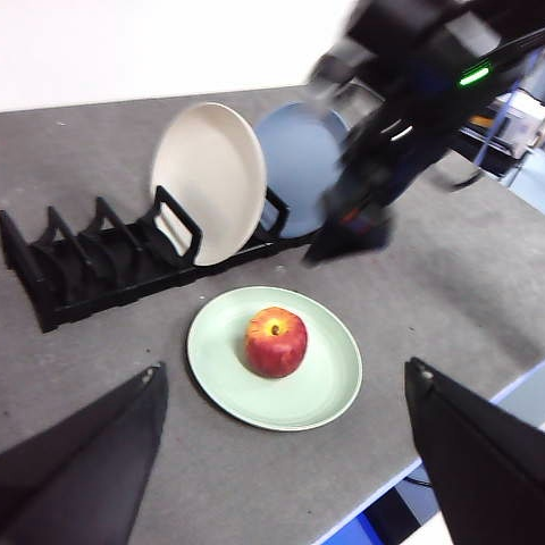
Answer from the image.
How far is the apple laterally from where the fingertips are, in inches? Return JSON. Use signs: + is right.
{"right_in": -0.5}
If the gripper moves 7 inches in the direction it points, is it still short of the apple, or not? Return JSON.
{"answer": true}
